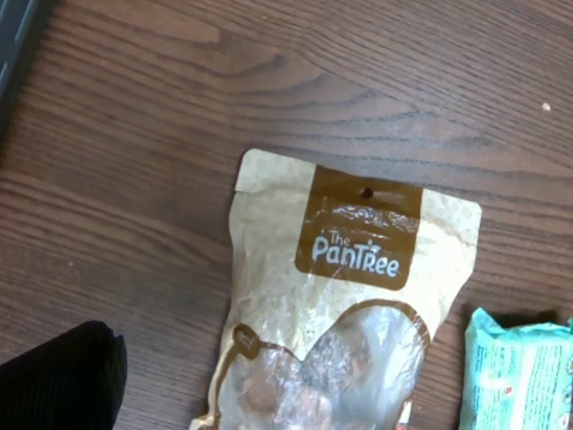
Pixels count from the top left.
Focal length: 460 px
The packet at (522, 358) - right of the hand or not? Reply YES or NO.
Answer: YES
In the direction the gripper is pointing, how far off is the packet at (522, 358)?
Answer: about 5.6 inches
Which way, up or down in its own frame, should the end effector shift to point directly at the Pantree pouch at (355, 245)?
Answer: down
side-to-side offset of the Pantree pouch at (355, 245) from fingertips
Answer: 0.4 inches to the right
